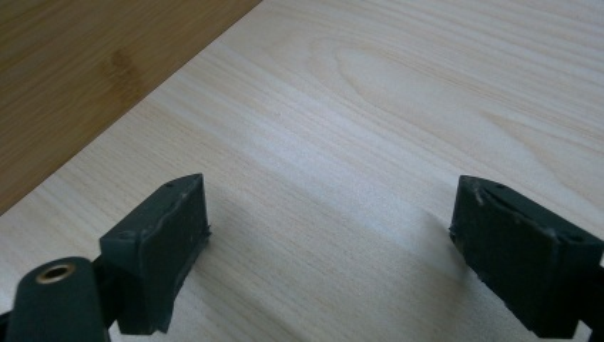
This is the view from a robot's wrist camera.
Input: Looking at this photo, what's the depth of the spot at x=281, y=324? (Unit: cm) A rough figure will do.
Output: It's about 9 cm away.
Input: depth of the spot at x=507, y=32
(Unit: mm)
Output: Close to 150 mm.
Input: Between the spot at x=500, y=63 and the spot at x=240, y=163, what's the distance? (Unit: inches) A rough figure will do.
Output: It's about 5 in.
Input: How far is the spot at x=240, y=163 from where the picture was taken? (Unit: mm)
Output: Approximately 115 mm.
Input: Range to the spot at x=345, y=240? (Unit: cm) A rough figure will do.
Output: Approximately 10 cm.
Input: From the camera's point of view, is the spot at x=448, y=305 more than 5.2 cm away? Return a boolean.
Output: True
